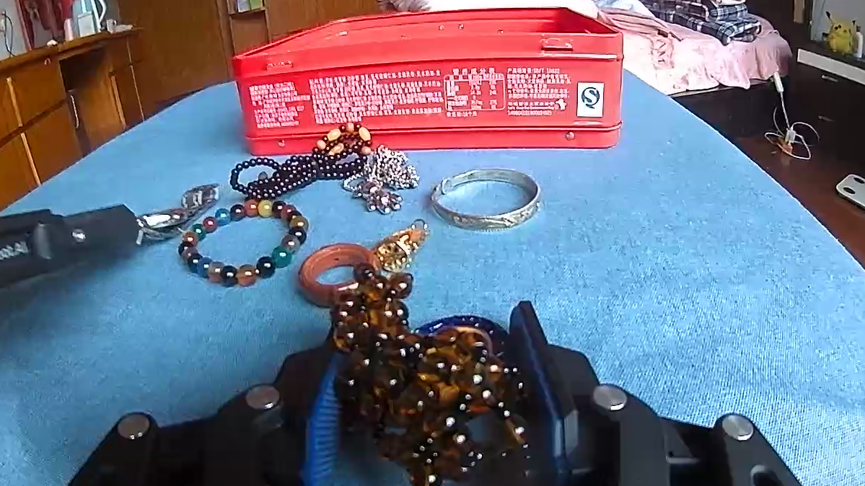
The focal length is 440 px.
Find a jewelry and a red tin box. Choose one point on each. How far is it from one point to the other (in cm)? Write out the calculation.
Jewelry: at (469, 221), depth ≈ 17.8 cm
Red tin box: at (497, 78), depth ≈ 23.8 cm
Gap in the image plane ≈ 8.0 cm
Depth gap = 23.8 - 17.8 = 6.0 cm
Distance = sqrt(gap in the image plane^2 + depth gap^2) = sqrt(8.0^2 + 6.0^2) = 10.0 cm
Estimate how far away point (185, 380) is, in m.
0.113
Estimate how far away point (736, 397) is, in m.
0.092
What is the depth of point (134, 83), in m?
1.871
